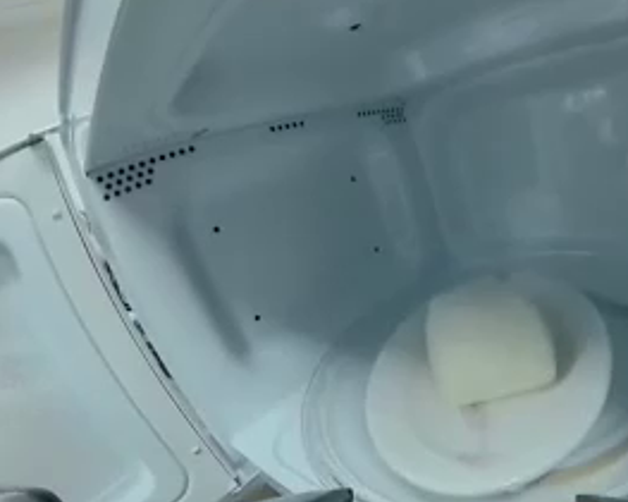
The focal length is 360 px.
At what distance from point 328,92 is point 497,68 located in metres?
0.128

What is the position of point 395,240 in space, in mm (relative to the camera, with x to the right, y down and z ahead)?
(74, -11, 340)

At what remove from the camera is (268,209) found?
0.886 ft

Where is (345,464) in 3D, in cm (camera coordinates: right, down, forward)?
(0.9, 10.3, 16.1)

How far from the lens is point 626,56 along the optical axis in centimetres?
17.3

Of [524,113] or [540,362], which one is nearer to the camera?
[540,362]

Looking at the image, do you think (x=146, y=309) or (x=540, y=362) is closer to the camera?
(x=540, y=362)

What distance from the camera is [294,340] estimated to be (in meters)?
0.267

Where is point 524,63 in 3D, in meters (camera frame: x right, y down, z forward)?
(0.141, -0.149, 0.232)

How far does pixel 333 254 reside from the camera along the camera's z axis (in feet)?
0.990

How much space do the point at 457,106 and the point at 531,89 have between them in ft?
0.226

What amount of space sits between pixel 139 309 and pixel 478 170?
0.914ft

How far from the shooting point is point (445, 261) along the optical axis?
347 millimetres

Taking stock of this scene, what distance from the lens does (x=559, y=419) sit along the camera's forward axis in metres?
0.108

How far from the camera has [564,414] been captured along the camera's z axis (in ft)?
0.354

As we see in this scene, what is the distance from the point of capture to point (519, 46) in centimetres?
21.4

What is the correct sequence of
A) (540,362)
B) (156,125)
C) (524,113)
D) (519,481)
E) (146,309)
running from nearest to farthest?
1. (519,481)
2. (540,362)
3. (156,125)
4. (146,309)
5. (524,113)

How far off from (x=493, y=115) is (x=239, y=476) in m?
0.336

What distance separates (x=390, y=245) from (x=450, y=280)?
0.213ft

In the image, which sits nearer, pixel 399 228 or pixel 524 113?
pixel 524 113

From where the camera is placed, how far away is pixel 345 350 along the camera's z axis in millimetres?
267

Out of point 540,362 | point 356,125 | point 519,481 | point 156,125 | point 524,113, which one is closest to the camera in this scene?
point 519,481

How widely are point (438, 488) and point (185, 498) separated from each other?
0.181m
